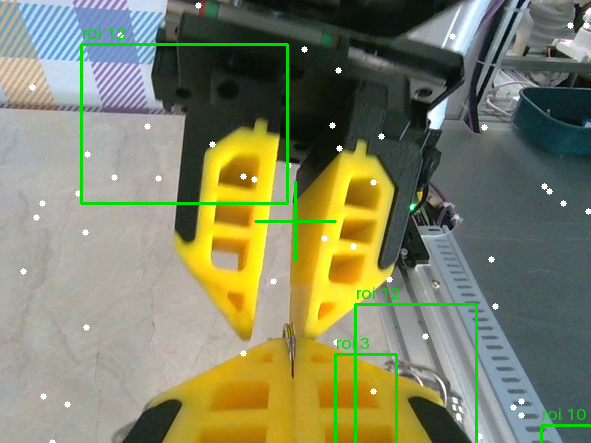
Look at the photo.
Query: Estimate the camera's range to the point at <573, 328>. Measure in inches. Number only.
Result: 15.5
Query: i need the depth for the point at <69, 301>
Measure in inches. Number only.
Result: 14.7
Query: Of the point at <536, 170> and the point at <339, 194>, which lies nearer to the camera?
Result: point at <339, 194>
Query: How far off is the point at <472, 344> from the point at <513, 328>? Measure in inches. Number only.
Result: 2.3
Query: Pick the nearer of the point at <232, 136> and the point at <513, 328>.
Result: point at <232, 136>
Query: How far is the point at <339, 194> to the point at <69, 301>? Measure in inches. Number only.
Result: 14.7
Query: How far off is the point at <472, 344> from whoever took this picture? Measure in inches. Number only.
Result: 14.6
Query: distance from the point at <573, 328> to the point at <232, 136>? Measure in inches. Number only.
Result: 18.2
